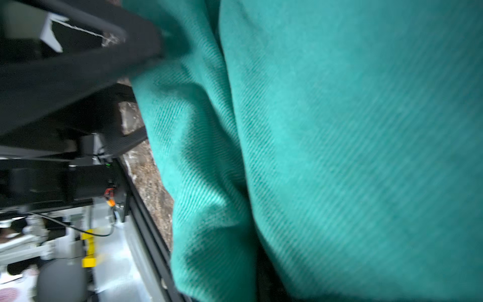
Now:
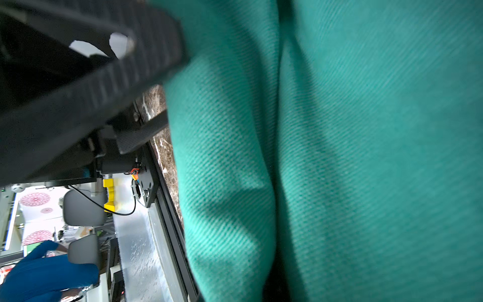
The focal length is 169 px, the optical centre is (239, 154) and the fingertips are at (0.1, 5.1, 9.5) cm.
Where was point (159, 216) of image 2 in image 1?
[134, 226]
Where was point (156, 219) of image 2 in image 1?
[131, 230]
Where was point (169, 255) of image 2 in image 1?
[147, 261]
